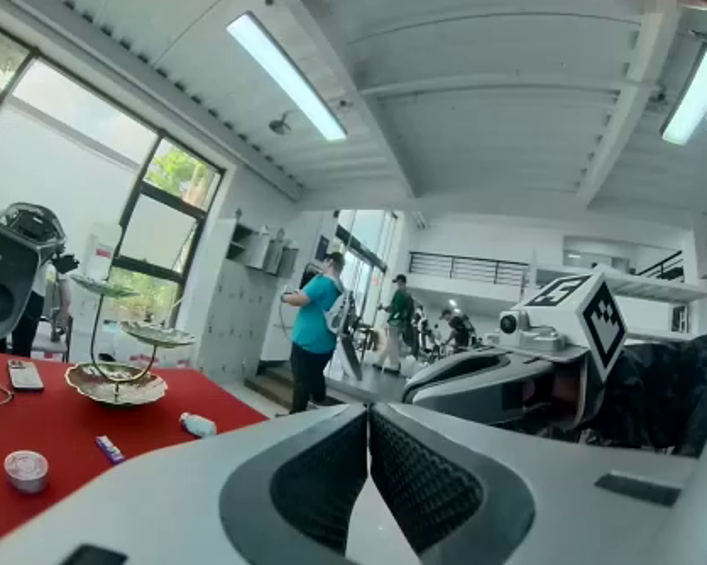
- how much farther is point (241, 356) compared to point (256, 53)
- 6 ft
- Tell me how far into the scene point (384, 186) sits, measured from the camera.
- 11 ft
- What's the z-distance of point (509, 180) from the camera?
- 8 ft
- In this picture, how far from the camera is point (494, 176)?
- 8 ft
